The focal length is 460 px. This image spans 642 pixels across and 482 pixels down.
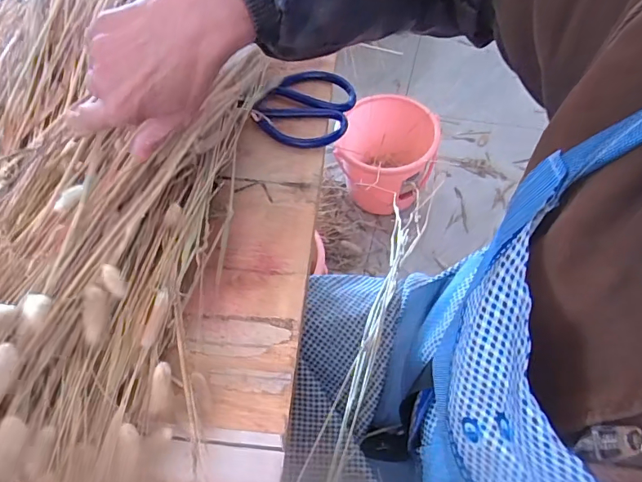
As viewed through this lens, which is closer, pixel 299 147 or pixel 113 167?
pixel 113 167

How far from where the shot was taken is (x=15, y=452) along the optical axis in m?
0.295

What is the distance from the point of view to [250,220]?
46.1 centimetres

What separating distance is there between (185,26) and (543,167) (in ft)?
0.733

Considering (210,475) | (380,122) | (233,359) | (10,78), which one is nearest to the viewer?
(210,475)

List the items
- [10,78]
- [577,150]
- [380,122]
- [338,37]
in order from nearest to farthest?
[577,150]
[338,37]
[10,78]
[380,122]

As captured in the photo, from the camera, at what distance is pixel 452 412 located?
283mm

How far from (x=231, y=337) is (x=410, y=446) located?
190 mm

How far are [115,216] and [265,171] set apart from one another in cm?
16.9

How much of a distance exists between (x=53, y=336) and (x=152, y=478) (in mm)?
125

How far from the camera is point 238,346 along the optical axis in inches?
15.40

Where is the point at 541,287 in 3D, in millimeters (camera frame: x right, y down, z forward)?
(110, 23, 231)

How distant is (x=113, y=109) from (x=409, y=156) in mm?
937

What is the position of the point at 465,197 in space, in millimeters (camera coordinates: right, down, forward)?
(357, -108, 1137)

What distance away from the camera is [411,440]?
0.420 m

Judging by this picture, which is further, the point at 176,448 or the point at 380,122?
the point at 380,122

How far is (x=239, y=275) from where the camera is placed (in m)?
0.427

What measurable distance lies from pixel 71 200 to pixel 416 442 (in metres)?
0.350

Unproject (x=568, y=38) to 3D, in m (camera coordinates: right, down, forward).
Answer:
(0.138, -0.113, 0.258)

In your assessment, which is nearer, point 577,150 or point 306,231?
point 577,150

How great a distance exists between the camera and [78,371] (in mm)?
333

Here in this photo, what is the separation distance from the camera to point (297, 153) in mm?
497

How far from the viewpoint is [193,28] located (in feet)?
0.930
